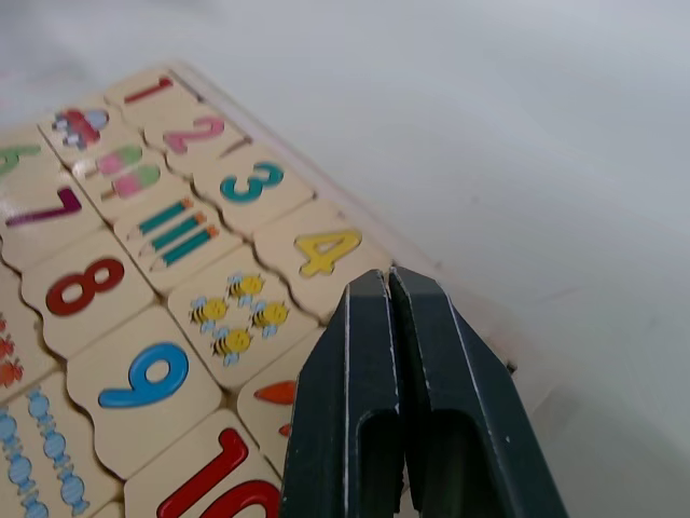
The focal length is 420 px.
As seen in the photo, which lies farther from the camera: the spot at pixel [101, 151] or the spot at pixel [91, 82]?
Answer:
the spot at pixel [91, 82]
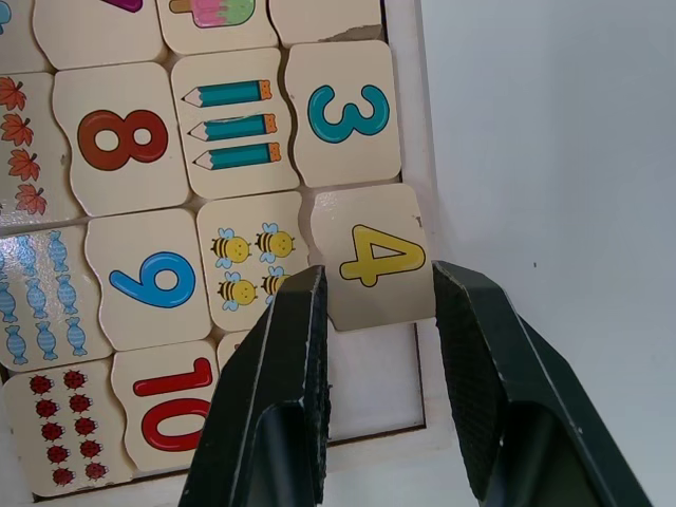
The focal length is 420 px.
As seen in the photo, which lies farther from the camera: the spot at pixel [452, 221] or the spot at pixel [155, 52]?
Answer:
the spot at pixel [452, 221]
